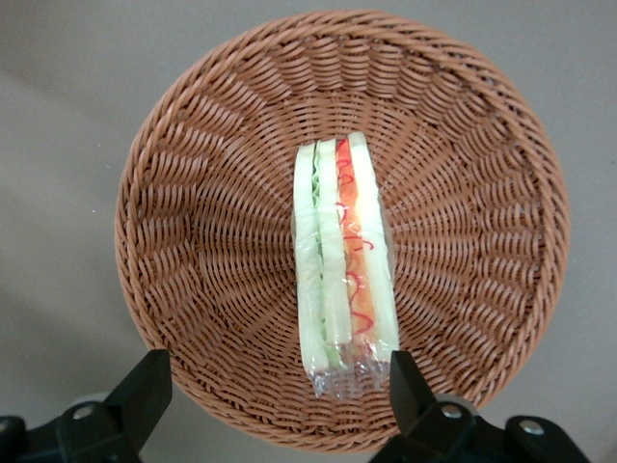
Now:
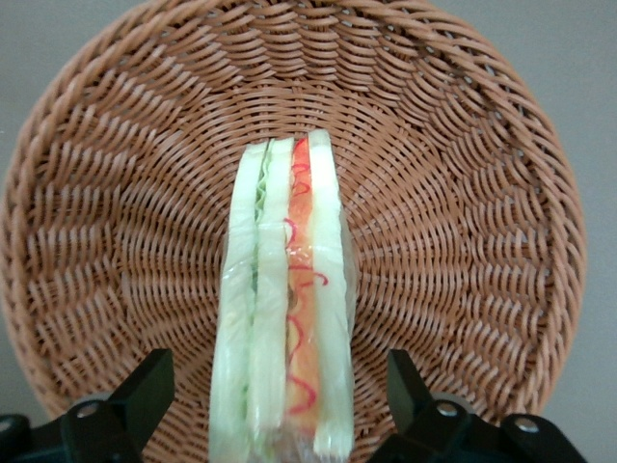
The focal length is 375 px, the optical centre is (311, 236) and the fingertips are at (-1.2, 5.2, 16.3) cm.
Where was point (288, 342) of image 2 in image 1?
[348, 289]
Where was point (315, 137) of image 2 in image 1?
[354, 138]
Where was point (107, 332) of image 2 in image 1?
[191, 299]
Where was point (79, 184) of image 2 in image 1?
[169, 184]
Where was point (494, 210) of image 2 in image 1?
[497, 189]
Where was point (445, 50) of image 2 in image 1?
[454, 68]
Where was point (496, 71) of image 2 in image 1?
[495, 82]
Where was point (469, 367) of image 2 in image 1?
[481, 315]
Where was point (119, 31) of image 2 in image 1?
[204, 65]
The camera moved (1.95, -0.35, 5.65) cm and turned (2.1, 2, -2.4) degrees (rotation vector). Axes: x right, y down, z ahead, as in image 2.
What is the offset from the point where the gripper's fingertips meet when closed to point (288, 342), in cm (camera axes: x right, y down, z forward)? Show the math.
Same point in image 1: (348, 289)
Lens distortion: small
Corrected for the turn = (348, 289) rotated by (-2.1, -2, 2.4) degrees = (332, 304)
Disparity in x = 332 - 288 = 44 px
Pixels from centre = 332 - 311 = 21 px
Depth = (focal length * move right - pixels from centre * move ahead) / disparity = (375 * 1.95 - 21 * 5.65) / 44 = (731.25 - 118.65) / 44 = 612.6 / 44 = 13.9 cm
Right of the camera = (x - centre x) * depth / focal length = (288 - 311) * 13.9 / 375 = -0.9 cm
Down from the camera = (y - centre y) * depth / focal length = (342 - 236) * 13.9 / 375 = 3.9 cm
From the fingertips = (right, down, depth) - fingertips = (-0.9, 3.9, 13.9) - (-1.2, 5.2, 16.3) = (0.3, -1.3, -2.4) cm
If I closed now, would that point be between the fingertips? maybe
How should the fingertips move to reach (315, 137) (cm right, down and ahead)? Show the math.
Same point in image 1: (354, 138)
Lens distortion: small
Corrected for the turn = (354, 138) rotated by (-2.1, -2, 2.4) degrees = (344, 154)
Disparity in x = 344 - 315 = 29 px
Pixels from centre = 344 - 311 = 33 px
Depth = (focal length * move right - pixels from centre * move ahead) / disparity = (375 * 1.95 - 33 * 5.65) / 29 = (731.25 - 186.45) / 29 = 544.8 / 29 = 18.8 cm
Right of the camera = (x - centre x) * depth / focal length = (315 - 311) * 18.8 / 375 = 0.2 cm
Down from the camera = (y - centre y) * depth / focal length = (137 - 236) * 18.8 / 375 = -5.0 cm
From the fingertips = (right, down, depth) - fingertips = (0.2, -5.0, 18.8) - (-1.2, 5.2, 16.3) = (1.4, -10.2, 2.5) cm
If I closed now, would that point be between the fingertips? no
